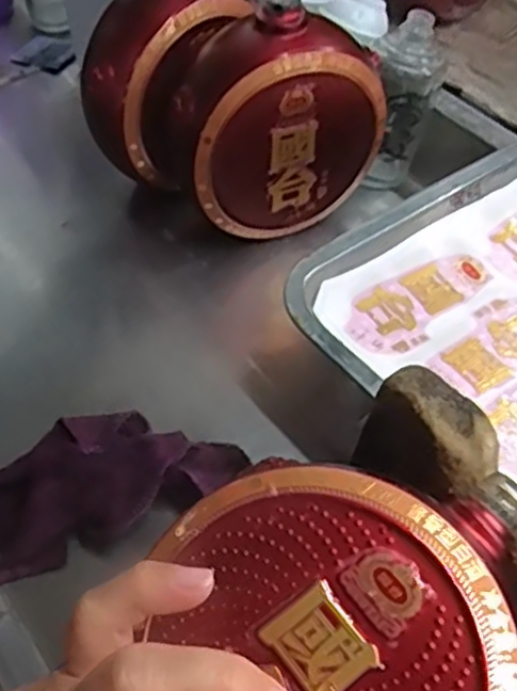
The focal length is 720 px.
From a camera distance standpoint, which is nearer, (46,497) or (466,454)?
(466,454)

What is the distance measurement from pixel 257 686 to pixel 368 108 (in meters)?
0.39

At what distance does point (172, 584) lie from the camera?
0.626 feet

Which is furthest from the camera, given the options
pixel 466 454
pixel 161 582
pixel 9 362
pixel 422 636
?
pixel 9 362

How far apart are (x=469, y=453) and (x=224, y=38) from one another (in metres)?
0.30

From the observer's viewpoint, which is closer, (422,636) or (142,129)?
(422,636)

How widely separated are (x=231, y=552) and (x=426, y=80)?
40.5 cm

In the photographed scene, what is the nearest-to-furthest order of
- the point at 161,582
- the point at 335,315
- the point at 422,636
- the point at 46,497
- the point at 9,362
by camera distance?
the point at 161,582 → the point at 422,636 → the point at 46,497 → the point at 335,315 → the point at 9,362

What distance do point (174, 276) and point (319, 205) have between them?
112 mm

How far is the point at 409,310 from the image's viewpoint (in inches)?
16.02

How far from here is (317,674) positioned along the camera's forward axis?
216mm

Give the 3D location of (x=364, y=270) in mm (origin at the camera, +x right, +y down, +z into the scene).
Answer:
(59, -42, 420)

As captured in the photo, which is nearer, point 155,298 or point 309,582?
point 309,582

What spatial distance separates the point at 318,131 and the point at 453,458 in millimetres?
271

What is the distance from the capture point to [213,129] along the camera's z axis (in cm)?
44.1

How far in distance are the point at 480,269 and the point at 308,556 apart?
0.25 m

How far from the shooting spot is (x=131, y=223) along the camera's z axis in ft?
1.80

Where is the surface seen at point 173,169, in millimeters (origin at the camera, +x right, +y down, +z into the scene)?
(-62, -124, 524)

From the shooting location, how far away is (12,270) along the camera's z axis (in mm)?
503

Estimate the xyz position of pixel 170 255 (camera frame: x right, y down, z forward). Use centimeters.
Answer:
(-6.4, -6.3, 51.9)

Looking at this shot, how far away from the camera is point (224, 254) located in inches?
20.37

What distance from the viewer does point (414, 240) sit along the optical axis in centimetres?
43.6

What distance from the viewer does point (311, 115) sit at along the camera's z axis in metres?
0.46
